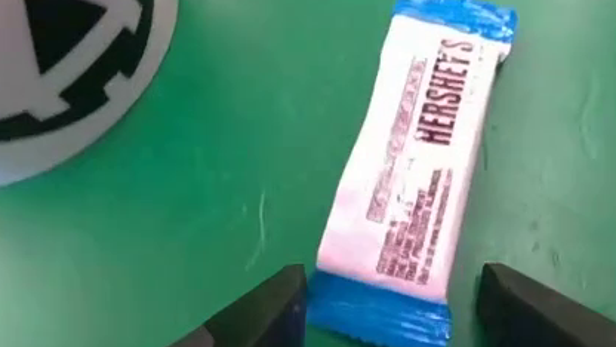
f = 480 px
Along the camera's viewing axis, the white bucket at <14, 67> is 11.2 centimeters out.
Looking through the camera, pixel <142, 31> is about 13.6 centimeters away.
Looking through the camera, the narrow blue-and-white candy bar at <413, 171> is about 10.7 centimeters away.
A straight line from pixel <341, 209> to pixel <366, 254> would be 1.2 centimeters long.
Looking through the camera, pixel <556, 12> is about 12.4 centimeters away.
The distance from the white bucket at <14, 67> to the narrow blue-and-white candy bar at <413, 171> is 9.1 centimeters.
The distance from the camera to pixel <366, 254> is 10.2 centimeters.
